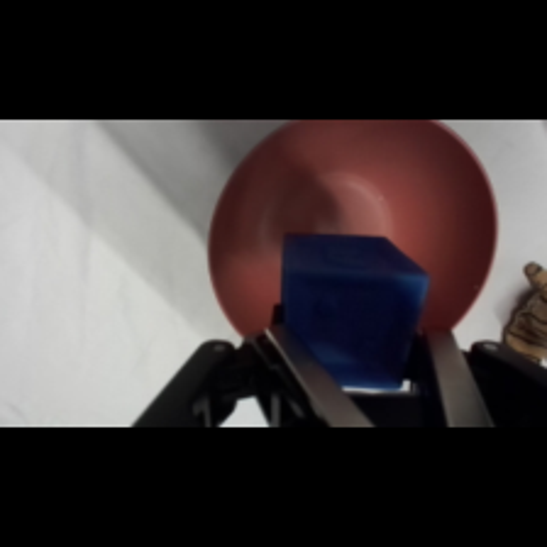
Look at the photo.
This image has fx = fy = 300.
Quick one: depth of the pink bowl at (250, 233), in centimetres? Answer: 22.8 cm
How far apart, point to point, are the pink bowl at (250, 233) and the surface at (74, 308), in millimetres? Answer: 176 mm
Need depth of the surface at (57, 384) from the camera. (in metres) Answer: 0.298 m
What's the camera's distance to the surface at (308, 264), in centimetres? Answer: 11.6 cm
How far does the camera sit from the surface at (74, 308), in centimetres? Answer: 26.5 cm
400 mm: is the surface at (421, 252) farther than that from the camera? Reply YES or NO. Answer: NO
